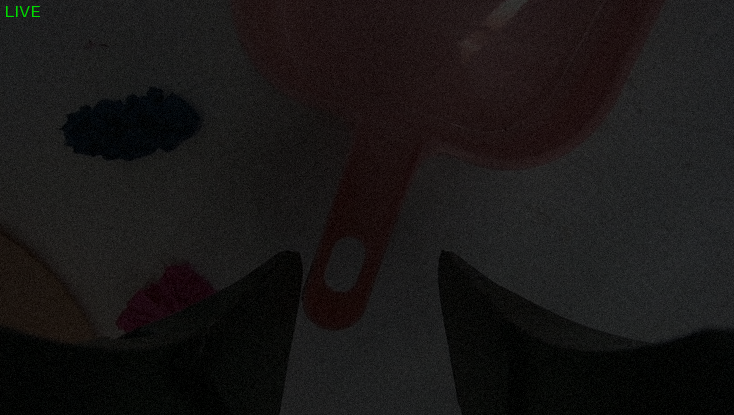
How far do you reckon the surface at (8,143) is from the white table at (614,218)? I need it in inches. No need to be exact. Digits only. 12
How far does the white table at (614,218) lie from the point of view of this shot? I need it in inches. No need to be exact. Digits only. 7
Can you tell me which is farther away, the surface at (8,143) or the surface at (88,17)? surface at (8,143)
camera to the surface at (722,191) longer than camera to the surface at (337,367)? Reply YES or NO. NO.
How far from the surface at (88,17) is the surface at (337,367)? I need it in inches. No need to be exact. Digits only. 8
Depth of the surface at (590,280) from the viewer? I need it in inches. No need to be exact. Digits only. 7
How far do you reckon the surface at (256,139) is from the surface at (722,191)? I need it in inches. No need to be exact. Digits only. 8
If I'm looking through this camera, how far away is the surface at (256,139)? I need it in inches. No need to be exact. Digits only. 7
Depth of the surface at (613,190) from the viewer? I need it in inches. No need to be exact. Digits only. 7
